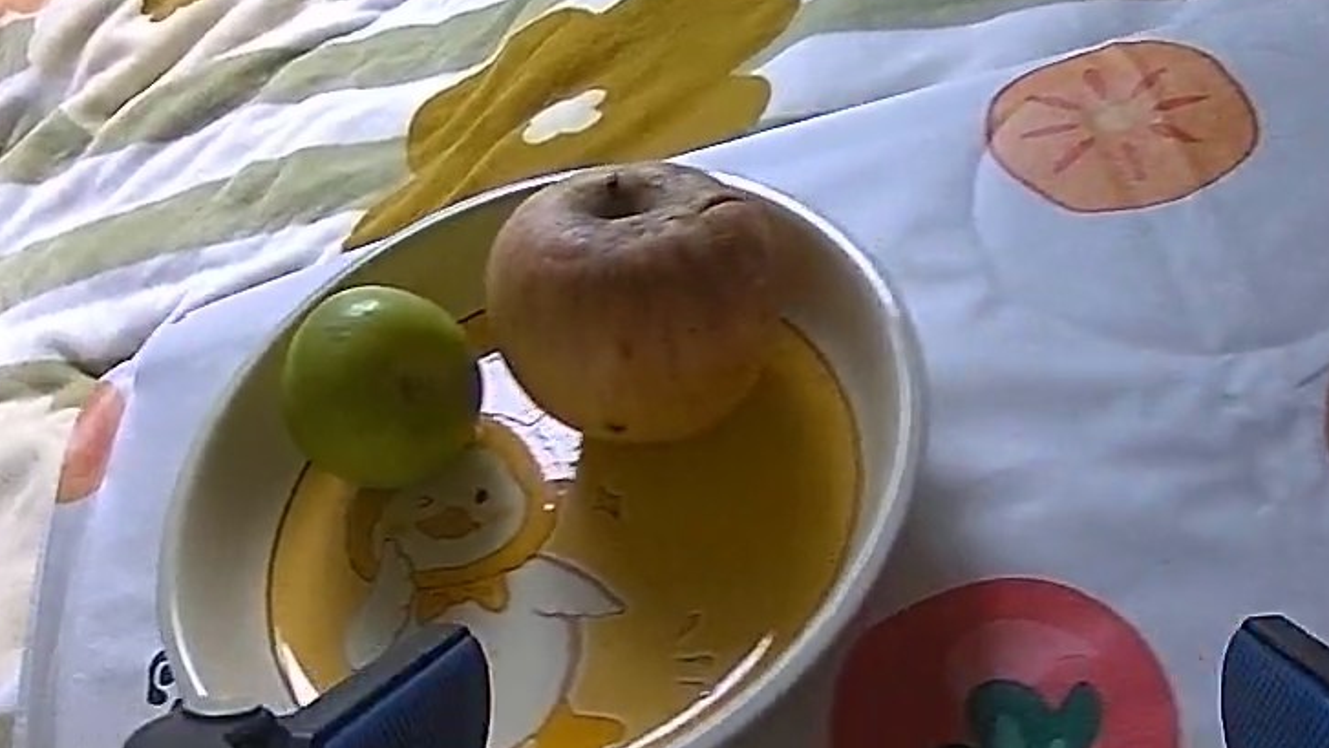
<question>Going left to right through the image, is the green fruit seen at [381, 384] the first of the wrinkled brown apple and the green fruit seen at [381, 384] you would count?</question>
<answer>yes</answer>
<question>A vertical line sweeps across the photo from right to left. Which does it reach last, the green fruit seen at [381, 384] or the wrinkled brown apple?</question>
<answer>the green fruit</answer>
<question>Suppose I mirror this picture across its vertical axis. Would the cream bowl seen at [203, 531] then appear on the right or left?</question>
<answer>right</answer>
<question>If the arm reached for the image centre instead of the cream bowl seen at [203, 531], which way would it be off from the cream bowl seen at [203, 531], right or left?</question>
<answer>right</answer>
